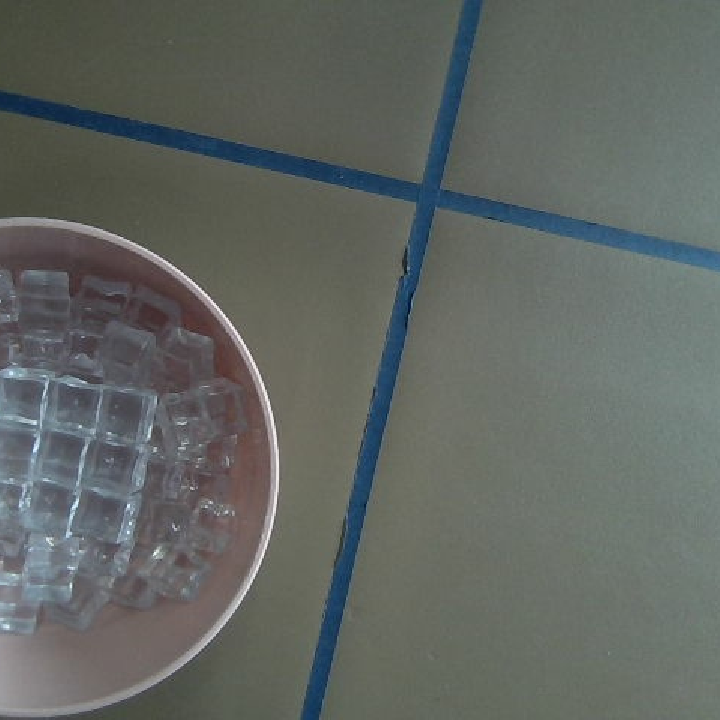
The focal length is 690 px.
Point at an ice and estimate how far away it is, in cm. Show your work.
Position in the image: (8, 614)
Edges: (4, 633), (17, 575)
Size in the image = √((17 - 4)² + (633 - 575)²) = 59 px
Physical size ≈ 2.8 cm
Depth = focal length · physical size / size in the image = 690 · 2.8 / 59 = 32.7 cm
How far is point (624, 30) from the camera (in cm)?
37.3
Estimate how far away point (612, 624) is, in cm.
38.2
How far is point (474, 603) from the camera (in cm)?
38.0
